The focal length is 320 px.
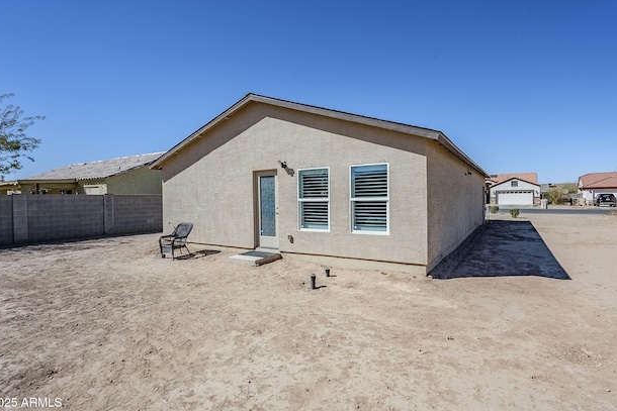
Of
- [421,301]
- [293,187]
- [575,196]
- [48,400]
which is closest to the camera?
[48,400]

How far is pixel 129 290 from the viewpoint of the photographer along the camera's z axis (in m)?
6.34

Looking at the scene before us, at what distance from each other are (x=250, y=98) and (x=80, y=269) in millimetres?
6364

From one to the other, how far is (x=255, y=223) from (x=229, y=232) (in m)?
1.08

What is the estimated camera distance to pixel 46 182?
61.0 ft

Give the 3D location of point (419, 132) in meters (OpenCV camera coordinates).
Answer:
(2.28, -1.50, 6.44)

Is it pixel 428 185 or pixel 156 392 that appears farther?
pixel 428 185

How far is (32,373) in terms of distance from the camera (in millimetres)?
3339

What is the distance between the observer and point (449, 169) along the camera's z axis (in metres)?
9.09

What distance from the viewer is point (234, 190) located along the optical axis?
9634 mm

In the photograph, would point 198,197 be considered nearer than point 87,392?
No

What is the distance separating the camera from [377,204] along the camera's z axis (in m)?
7.23

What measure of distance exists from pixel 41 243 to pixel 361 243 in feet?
42.2

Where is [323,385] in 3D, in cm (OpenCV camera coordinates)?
(14, 174, 304)

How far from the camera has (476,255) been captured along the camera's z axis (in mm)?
9405

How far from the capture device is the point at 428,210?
6.73m

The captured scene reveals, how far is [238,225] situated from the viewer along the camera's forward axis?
9.62 m

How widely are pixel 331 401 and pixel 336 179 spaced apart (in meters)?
5.42

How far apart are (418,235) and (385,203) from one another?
1001 millimetres

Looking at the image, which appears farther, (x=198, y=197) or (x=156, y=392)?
(x=198, y=197)

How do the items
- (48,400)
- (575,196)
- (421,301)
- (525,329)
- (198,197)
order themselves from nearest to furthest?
(48,400), (525,329), (421,301), (198,197), (575,196)

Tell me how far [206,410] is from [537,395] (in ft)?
9.65

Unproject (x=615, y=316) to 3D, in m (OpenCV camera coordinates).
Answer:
(4.65, 1.68, 4.71)
